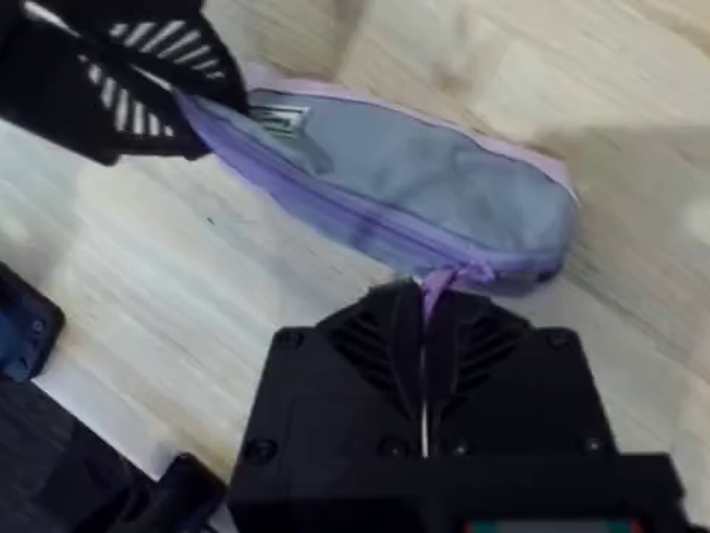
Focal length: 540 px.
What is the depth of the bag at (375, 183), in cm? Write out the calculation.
Real size ≈ 18.9 cm
Endpoints: (188, 121), (566, 247)
Apparent size = √((566 - 188)² + (247 - 121)²) = 398 px
Distance from the camera = focal length × real size / apparent size = 540 × 18.9 / 398 = 25.6 cm
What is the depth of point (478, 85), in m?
0.308
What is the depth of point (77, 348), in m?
0.408
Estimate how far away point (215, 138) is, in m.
0.251
